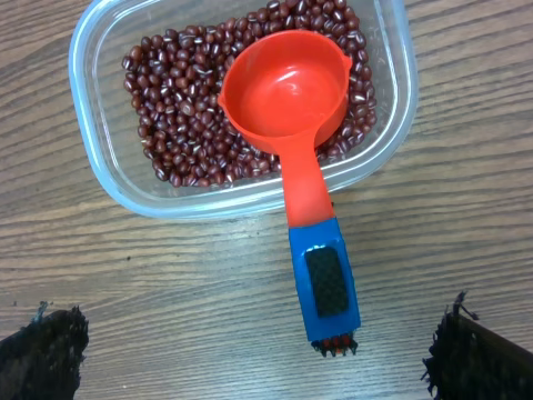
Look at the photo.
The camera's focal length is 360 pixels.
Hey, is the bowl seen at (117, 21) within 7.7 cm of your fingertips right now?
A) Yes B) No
B)

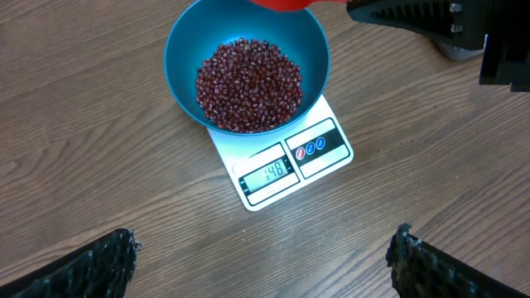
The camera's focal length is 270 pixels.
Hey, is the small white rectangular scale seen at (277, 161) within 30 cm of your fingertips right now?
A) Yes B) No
A)

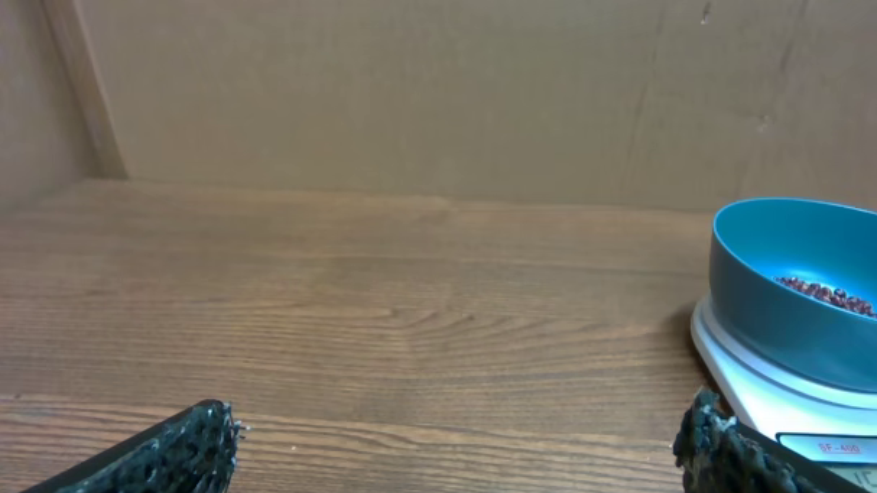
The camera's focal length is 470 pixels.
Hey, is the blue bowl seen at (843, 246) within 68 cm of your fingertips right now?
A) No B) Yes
B)

